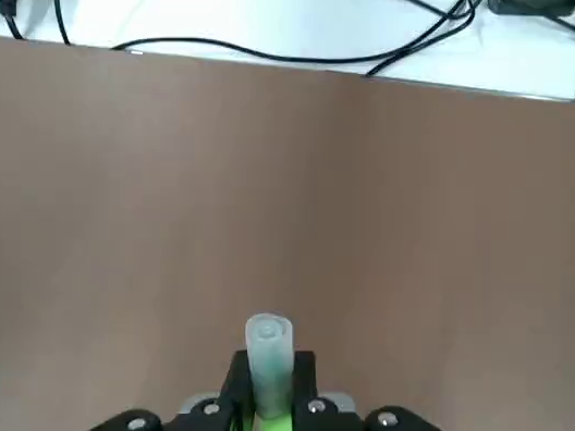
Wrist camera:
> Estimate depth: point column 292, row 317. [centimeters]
From the lens, point column 292, row 317 is about 31.8cm away.
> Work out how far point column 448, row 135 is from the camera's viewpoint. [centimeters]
Along the camera's viewing axis, point column 448, row 135 is 36.6cm out.
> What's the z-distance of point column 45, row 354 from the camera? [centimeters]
From the lens, point column 45, row 354 is about 31.6cm away.
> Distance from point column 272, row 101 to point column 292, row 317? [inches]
From point column 292, row 317 to point column 272, row 101 it is 7.6in.
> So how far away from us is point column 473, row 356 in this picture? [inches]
The range from the camera to point column 473, row 356 is 11.9in.
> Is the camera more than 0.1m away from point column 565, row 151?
Yes
